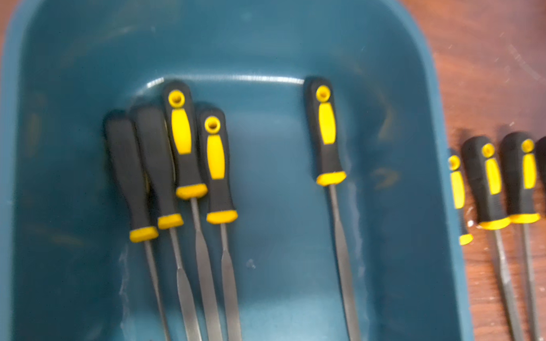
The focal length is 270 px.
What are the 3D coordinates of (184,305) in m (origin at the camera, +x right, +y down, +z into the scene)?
(-0.049, 0.070, 0.143)

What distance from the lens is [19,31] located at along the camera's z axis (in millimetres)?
94

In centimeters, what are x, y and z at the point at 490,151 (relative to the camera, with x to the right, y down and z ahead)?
(15.2, -1.2, 18.8)

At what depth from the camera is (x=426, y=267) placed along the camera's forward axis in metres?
0.124

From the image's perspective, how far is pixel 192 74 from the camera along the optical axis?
168mm

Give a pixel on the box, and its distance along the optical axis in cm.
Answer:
[69,45], 11.2 cm

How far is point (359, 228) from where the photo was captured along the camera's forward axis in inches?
6.72

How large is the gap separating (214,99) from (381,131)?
103 mm

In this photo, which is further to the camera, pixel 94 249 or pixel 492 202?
pixel 492 202

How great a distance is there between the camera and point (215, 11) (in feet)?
0.444

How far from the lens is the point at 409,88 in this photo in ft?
0.446

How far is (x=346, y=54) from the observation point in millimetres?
156

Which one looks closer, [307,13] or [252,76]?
[307,13]

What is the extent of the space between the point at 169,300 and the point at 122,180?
0.065m

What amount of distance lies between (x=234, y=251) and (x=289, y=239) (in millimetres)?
34

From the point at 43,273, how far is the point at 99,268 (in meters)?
0.034

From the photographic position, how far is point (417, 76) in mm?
131
